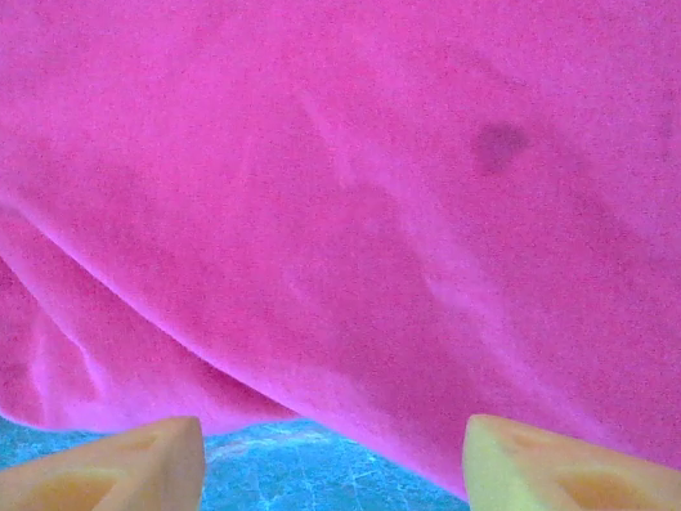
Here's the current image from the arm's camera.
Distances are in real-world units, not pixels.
Between pixel (628, 492) and pixel (43, 93), the distance is 23 centimeters.
The camera's distance to pixel (43, 93) is greater than its distance to pixel (507, 273) by 5 centimeters.
Looking at pixel (679, 89) and pixel (211, 54), what sits nearer the lens is pixel (679, 89).
The distance from the camera to pixel (307, 319) is 18 centimeters.
In this photo, of pixel (361, 411) and pixel (628, 492), the more distant one is pixel (361, 411).
